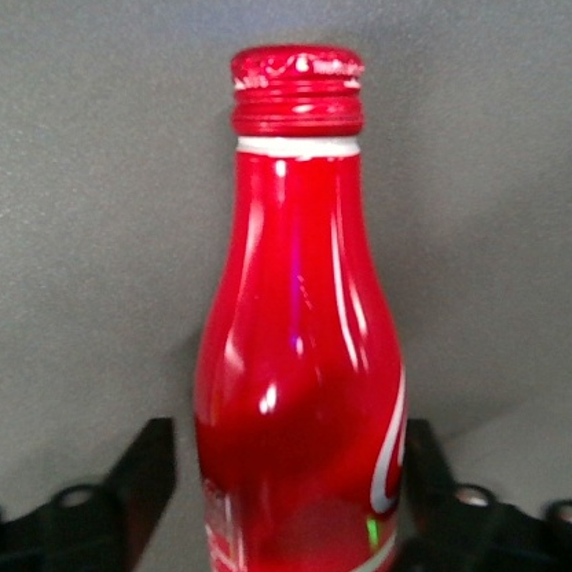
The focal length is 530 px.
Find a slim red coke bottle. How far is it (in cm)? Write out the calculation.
Pixel: (299, 400)
Endpoints: (209, 316), (389, 316)
Size in pixels = 389 - 209 = 180 px
Actual size: about 4.2 cm
Distance from the camera = focal length * actual size / size in pixels = 530 * 4.2 / 180 = 12.4 cm
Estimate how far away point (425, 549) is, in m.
0.081
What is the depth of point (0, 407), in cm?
15.4
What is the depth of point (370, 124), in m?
0.140
